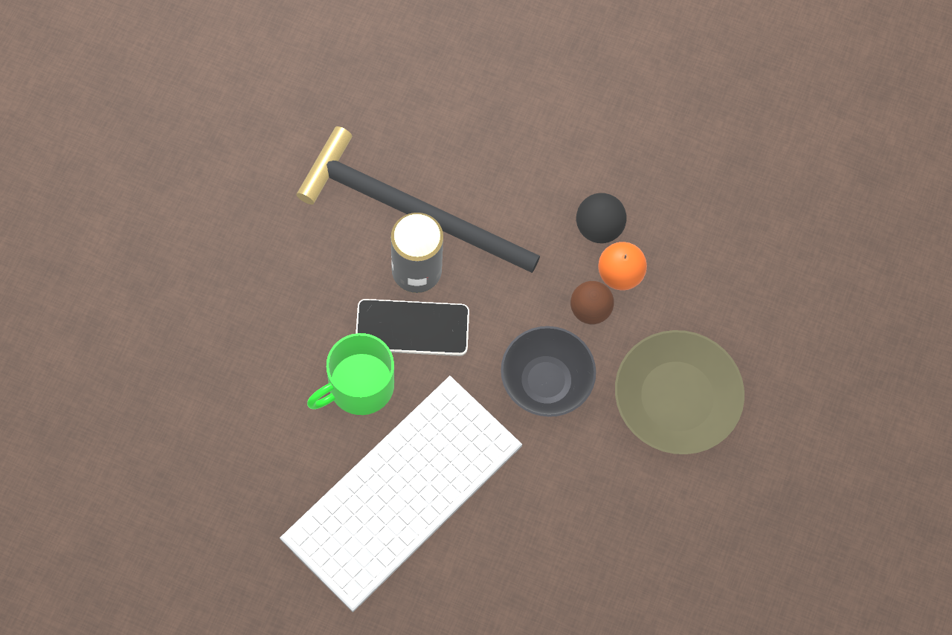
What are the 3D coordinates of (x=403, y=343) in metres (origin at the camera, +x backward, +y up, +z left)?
(-2.332, -0.034, 0.094)

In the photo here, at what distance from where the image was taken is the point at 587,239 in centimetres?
237.2

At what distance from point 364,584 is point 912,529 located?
69.7 cm

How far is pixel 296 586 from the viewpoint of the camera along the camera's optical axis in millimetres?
2228

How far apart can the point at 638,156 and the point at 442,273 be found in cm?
31.8

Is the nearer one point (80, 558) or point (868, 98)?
point (80, 558)

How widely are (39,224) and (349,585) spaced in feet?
2.107

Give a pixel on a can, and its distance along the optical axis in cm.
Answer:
[416, 252], 225.4 cm

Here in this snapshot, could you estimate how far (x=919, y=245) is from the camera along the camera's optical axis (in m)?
2.415

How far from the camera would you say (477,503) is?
2272 millimetres

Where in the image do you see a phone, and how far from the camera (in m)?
(416, 326), 2.341 m

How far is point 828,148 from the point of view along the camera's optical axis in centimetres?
245.9

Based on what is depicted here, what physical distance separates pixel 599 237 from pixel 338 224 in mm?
348

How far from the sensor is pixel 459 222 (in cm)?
237.5

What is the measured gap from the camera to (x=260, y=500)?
226.3 cm

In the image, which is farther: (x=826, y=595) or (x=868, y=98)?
(x=868, y=98)

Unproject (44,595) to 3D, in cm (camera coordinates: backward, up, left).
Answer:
(-221.2, -34.3, 53.1)

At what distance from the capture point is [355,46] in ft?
8.159
